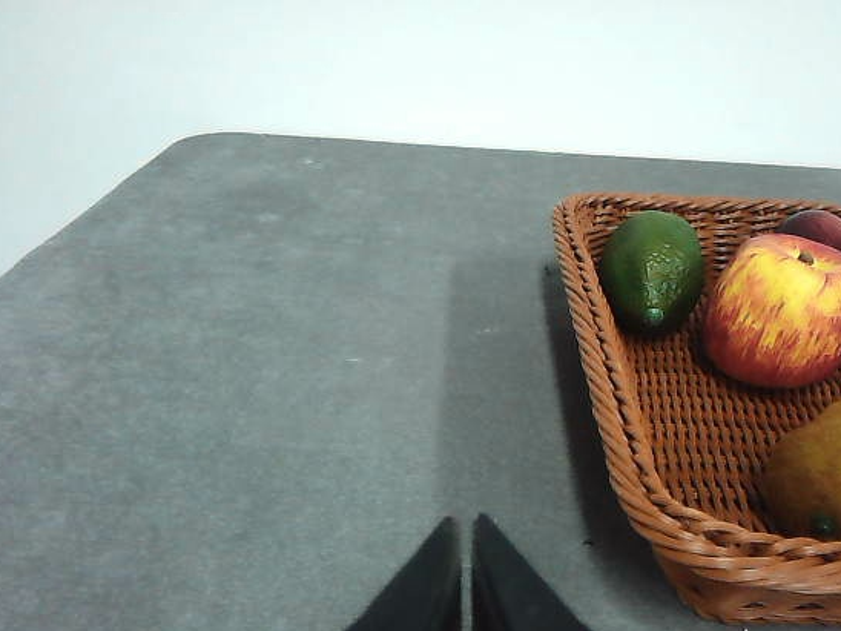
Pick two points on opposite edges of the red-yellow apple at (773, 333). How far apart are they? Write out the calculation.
Actual size ≈ 7.6 cm
Edges: (750, 385), (817, 241)
Size in the image = √((817 − 750)² + (385 − 241)²) = 159 px
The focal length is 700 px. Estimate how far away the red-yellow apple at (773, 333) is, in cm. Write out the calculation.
Depth = focal length × actual size ÷ size in the image = 700 × 7.6 ÷ 159 = 33.5 cm
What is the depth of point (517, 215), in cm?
55.8
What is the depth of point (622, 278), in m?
0.367
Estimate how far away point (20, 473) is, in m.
0.284
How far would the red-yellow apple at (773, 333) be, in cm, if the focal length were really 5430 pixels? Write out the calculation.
Depth = focal length × actual size ÷ size in the image = 5430 × 7.6 ÷ 159 = 259.5 cm
